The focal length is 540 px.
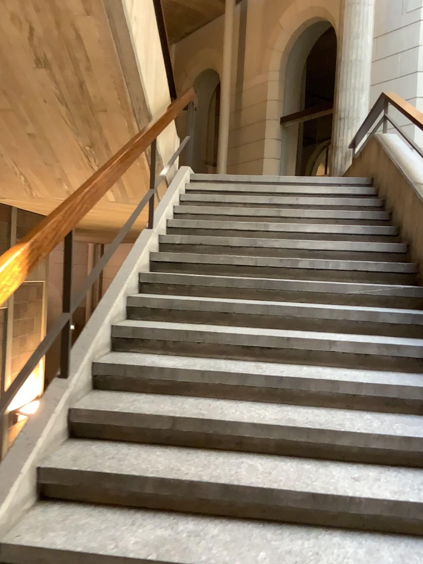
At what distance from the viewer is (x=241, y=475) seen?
2.13 metres

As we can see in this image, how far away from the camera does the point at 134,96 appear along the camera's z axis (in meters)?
4.57

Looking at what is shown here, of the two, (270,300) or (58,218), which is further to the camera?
(270,300)

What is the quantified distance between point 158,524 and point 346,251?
2682mm

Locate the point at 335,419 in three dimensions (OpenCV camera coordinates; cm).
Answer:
(57, 63, 246)

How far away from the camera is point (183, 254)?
4184mm

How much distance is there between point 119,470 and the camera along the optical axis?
213cm

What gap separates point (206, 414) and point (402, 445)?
0.87 m

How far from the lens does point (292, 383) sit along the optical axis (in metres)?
2.72

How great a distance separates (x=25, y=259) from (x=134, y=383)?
3.27ft

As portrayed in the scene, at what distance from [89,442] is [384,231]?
3.07 meters

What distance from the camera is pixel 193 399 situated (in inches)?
104

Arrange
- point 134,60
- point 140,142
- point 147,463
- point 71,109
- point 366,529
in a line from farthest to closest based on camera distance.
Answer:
point 71,109 → point 134,60 → point 140,142 → point 147,463 → point 366,529

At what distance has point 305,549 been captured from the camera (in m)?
1.88

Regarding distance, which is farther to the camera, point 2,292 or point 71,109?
point 71,109

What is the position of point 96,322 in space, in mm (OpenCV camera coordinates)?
(-631, 226, 2966)

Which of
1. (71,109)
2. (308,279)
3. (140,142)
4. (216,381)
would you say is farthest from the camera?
(71,109)

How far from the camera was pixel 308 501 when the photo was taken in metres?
2.03

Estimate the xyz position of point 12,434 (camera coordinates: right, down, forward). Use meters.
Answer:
(-0.78, 0.60, 2.11)

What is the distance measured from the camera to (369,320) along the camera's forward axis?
3.22 meters

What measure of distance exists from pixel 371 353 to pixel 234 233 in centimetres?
182

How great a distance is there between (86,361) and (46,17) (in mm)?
2670
